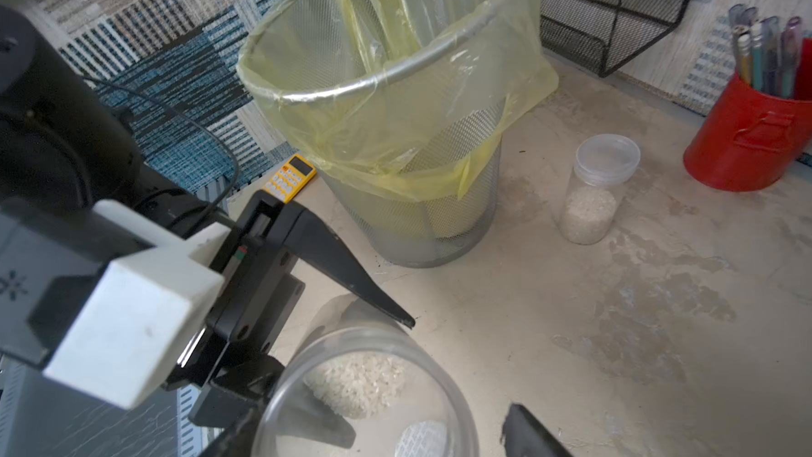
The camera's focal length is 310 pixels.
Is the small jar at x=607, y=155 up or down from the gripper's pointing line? Go up.
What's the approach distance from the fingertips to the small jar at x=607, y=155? Around 25.8 cm forward.
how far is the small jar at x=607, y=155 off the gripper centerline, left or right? Maybe 22.2 cm right.
